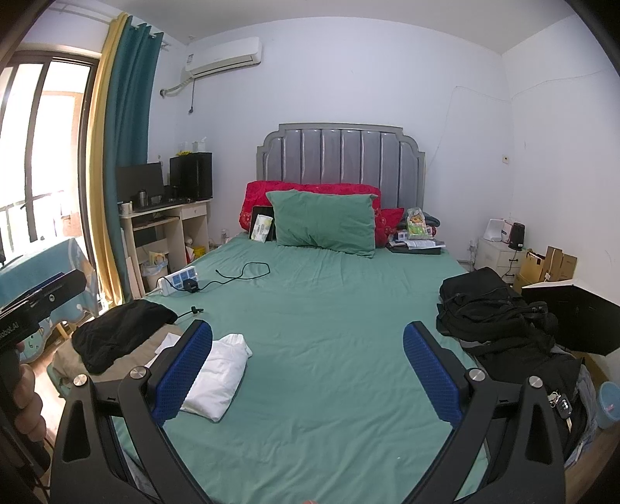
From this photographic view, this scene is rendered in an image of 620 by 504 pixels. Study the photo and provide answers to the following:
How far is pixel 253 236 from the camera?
5.242ft

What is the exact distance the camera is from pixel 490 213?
180.7cm

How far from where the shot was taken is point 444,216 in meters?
1.92

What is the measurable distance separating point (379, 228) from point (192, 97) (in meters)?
2.28

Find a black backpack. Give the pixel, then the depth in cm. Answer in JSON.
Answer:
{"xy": [488, 310], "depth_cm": 55.3}

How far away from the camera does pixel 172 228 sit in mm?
1824

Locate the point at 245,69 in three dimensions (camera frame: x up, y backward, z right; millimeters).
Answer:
(1826, -1737, -606)

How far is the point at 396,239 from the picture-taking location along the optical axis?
1.50 metres

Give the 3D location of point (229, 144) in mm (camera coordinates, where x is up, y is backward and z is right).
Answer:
(1057, -1991, -736)

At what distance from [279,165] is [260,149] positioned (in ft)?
0.76

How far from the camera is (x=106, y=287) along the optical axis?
1292mm

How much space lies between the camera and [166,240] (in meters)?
1.89

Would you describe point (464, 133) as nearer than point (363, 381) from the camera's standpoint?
No

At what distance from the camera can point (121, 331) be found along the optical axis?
468 mm

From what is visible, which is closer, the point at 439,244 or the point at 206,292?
the point at 206,292

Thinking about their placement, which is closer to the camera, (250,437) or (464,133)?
(250,437)

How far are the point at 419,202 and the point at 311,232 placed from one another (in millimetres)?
1099

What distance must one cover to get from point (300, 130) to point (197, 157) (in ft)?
3.00
